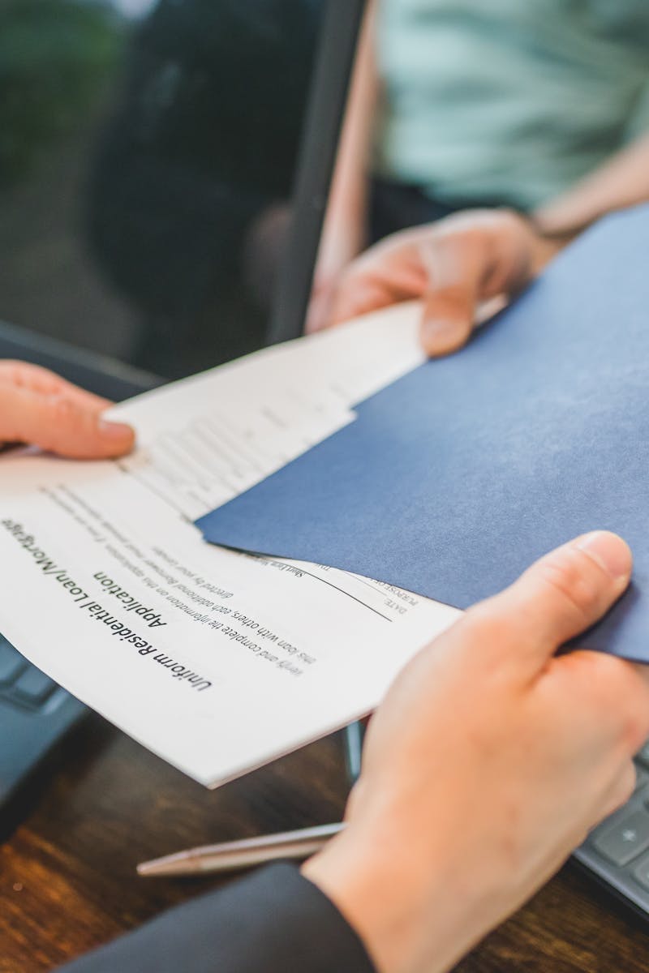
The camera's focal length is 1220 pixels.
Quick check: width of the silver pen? 1.1 cm.
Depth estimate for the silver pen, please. 49.7 cm.
